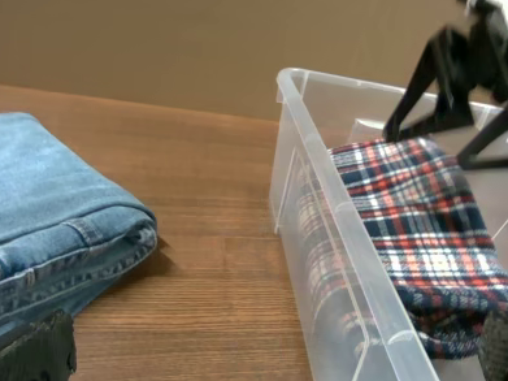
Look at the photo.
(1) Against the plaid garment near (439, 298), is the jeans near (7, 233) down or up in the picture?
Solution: up
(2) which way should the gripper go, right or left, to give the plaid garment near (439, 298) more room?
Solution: left
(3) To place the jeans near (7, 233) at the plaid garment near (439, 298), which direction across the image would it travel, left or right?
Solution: right
